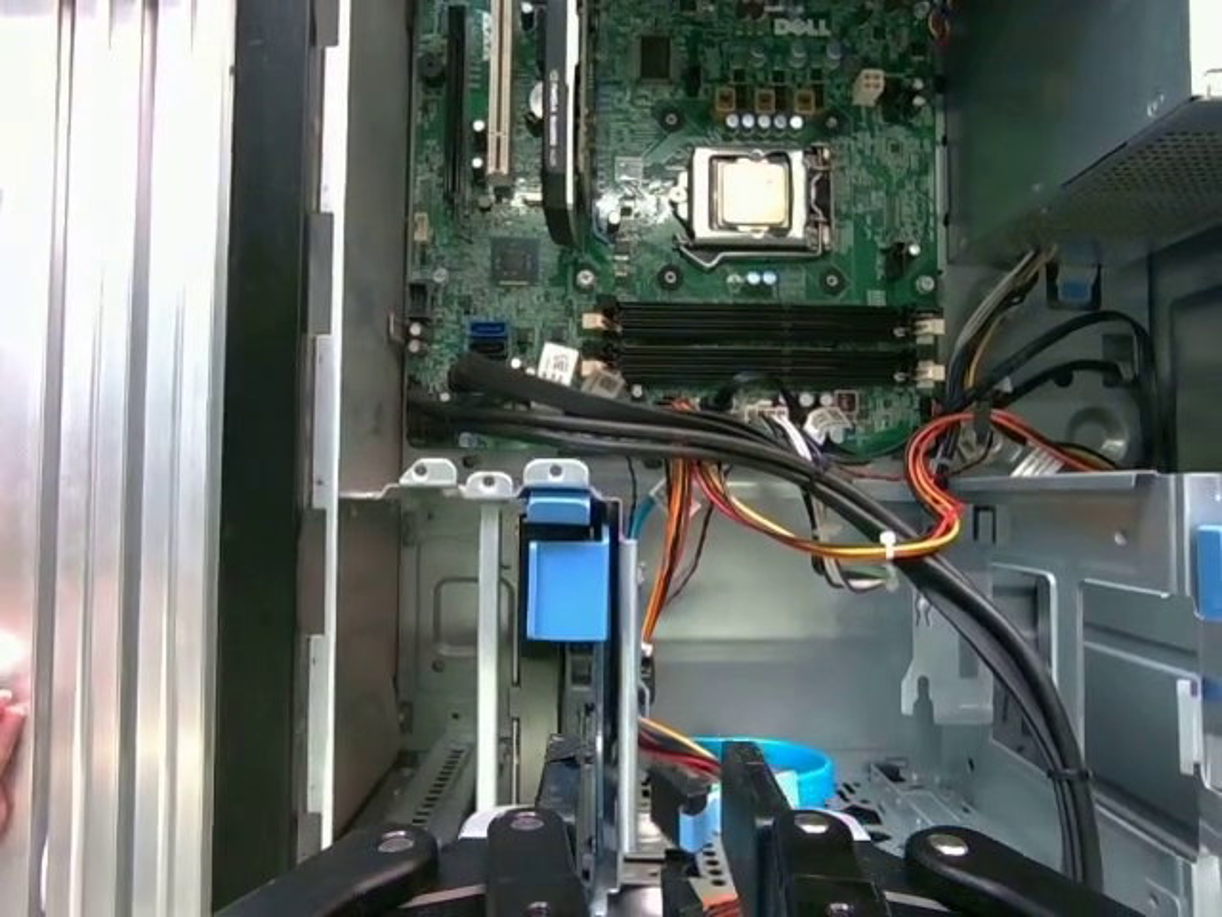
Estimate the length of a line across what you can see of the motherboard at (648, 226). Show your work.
Physical span ≈ 24.4 cm
Endpoints: (409, 226), (936, 226)
Span in the image = 936 - 409 = 527 px
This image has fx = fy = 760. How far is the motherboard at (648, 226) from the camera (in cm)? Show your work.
Distance = focal length * physical span / span in the image = 760 * 24.4 / 527 = 35.2 cm
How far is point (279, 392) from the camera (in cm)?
18.4
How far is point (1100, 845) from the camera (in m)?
0.235
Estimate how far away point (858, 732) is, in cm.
35.5
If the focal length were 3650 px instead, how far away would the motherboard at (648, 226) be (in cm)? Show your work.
Distance = focal length * physical span / span in the image = 3650 * 24.4 / 527 = 169.0 cm
